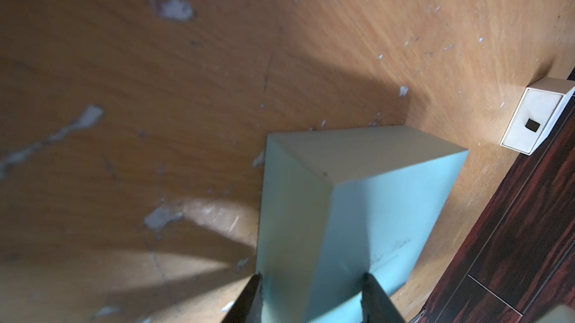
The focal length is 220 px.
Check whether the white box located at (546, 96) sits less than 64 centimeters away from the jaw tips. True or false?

True.

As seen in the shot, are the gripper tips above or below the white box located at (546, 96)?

Below.

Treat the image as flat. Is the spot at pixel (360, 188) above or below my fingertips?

Above.

